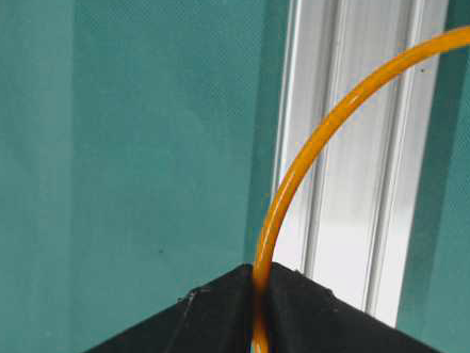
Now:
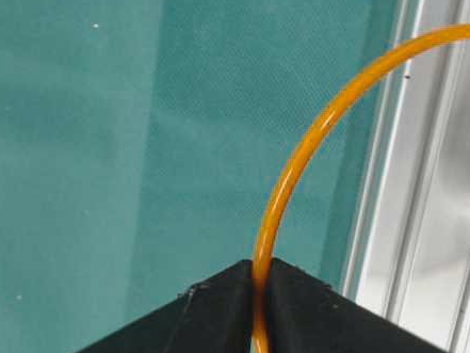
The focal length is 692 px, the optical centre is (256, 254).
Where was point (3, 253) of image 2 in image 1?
out of view
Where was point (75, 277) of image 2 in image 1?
[11, 36]
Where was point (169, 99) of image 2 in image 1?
out of view
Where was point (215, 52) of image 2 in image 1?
out of view
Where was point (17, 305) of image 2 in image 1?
out of view
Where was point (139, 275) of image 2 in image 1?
[75, 30]
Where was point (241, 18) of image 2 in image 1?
out of view
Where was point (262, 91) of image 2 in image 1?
out of view
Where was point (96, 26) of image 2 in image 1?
out of view
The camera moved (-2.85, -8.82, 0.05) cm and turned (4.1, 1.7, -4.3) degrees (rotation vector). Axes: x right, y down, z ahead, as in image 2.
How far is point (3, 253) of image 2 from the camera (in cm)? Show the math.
Match in image 1: out of view, so can't triangulate
Depth by eye: about 28.7 cm
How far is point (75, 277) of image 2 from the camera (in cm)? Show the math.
Match in image 1: (11, 36)
Lens distortion: small
Without the rotation = (11, 36) rotated by (-4.1, -1.7, 4.3) degrees = (8, 69)
Disparity in y = 69 - 277 = -208 px
Pixels from centre = 69 - 254 = -185 px
Depth = (focal length * move down - pixels from centre * move ahead) / disparity = (692 * (-8.82) - (-185) * 0.05) / (-208) = (-6103.44 - (-9.25)) / (-208) = -6094.19 / (-208) = 29.3 cm
